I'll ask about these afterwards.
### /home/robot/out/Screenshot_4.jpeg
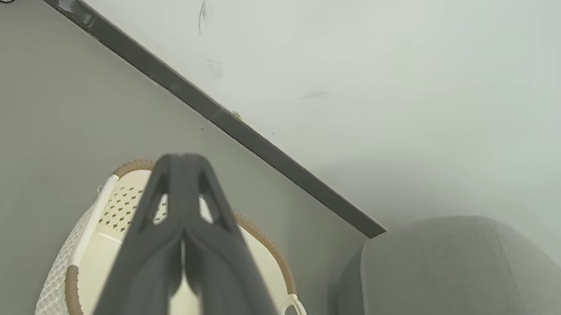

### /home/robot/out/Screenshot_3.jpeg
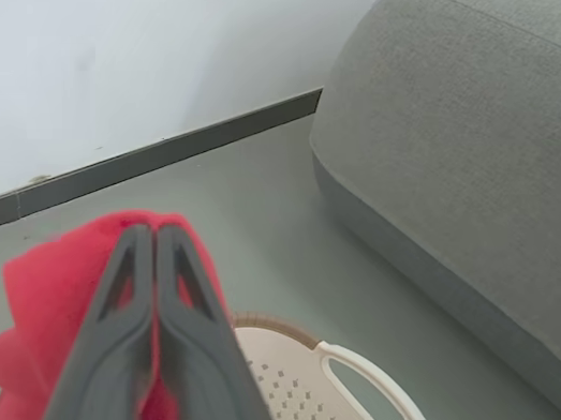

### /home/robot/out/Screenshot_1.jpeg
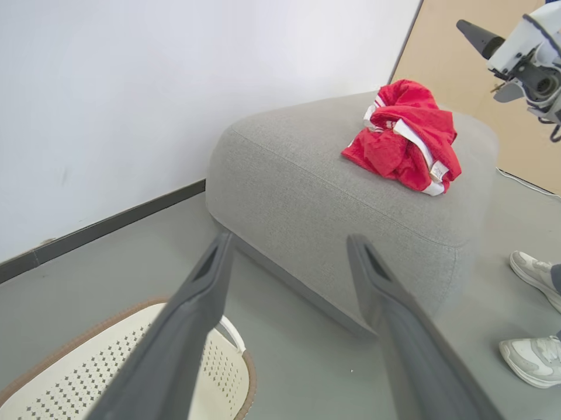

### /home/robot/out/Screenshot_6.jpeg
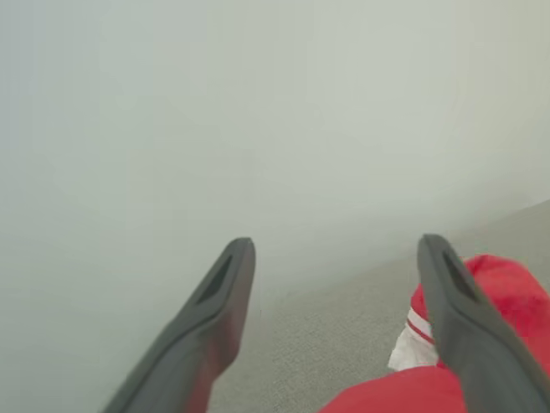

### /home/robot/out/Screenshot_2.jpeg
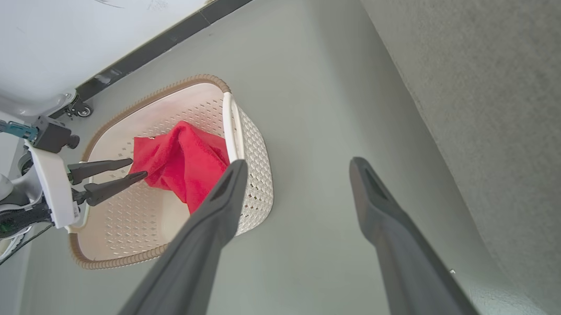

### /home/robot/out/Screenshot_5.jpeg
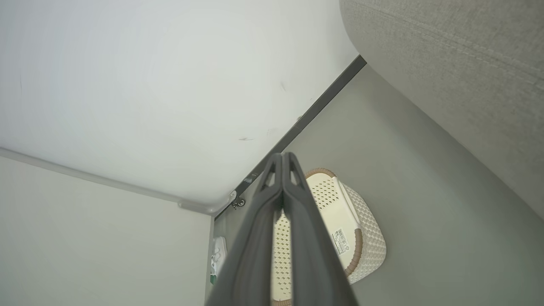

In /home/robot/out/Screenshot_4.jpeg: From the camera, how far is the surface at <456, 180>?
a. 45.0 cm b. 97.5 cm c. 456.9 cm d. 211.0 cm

b

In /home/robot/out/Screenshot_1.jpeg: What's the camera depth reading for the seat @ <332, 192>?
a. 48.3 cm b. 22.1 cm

a

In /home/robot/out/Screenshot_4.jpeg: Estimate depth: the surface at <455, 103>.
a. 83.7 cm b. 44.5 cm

a

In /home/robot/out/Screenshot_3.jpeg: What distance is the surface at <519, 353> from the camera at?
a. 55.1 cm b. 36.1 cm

a

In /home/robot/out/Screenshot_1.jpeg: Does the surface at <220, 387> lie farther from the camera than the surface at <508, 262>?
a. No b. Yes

a

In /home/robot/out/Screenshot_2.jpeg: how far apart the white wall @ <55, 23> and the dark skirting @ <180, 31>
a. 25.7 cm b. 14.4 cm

a

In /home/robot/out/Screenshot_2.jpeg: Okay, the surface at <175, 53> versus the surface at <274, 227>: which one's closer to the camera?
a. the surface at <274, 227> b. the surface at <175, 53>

a

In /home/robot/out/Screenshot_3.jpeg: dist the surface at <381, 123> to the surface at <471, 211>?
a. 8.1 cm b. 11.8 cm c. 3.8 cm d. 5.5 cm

b

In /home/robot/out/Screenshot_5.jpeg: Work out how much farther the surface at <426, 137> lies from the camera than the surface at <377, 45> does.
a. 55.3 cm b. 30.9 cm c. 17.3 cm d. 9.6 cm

c

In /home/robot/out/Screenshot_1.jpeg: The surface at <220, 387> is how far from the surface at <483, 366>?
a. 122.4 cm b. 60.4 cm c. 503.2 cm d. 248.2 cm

b

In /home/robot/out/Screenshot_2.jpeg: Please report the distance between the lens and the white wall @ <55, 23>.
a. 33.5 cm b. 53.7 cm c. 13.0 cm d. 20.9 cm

b

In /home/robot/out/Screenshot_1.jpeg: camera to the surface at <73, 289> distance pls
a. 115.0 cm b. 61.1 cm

b

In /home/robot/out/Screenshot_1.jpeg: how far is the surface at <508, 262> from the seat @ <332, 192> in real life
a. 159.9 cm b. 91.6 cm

b

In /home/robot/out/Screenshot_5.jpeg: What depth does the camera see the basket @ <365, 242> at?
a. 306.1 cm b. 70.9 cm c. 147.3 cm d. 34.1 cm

d

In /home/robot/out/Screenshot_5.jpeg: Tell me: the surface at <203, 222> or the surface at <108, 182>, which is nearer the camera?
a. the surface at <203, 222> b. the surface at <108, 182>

b

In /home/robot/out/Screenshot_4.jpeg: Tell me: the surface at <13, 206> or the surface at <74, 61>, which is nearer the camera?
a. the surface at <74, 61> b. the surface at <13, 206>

b

